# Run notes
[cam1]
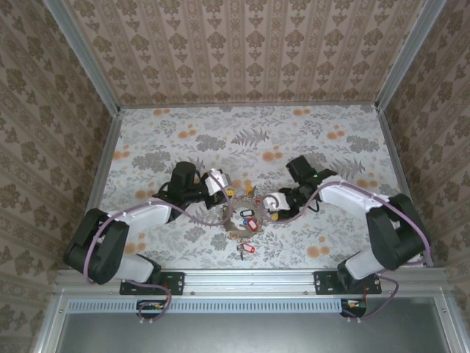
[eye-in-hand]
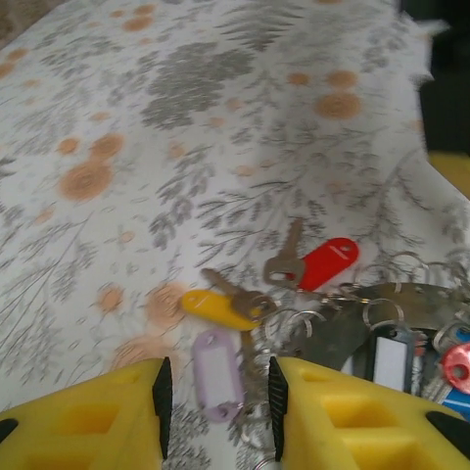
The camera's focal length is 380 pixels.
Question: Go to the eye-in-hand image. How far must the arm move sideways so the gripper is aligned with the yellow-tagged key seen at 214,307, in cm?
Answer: left by 0.1 cm

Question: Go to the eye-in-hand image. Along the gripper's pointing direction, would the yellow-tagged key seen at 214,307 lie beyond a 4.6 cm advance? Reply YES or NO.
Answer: YES

